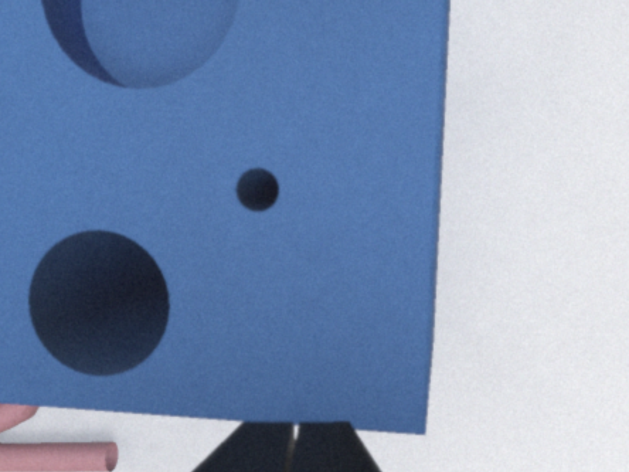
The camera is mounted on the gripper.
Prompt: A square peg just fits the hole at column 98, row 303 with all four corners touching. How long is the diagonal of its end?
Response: 2.0 centimeters

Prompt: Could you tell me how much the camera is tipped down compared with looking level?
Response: 79 degrees

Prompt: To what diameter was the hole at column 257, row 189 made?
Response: 0.6 centimeters

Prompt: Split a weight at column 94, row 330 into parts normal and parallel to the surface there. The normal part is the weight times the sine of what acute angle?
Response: 0 degrees

